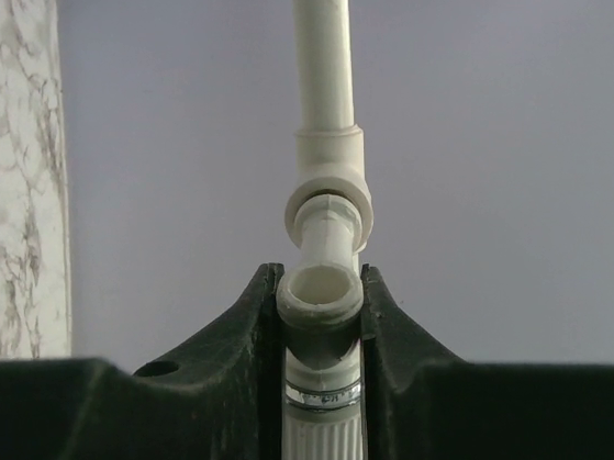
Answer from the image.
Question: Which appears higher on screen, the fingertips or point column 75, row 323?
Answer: The fingertips

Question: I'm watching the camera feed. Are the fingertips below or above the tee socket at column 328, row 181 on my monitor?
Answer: Below

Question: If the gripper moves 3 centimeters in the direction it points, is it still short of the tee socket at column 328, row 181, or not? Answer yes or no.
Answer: Yes

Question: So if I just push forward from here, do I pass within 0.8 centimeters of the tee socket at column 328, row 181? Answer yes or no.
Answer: No

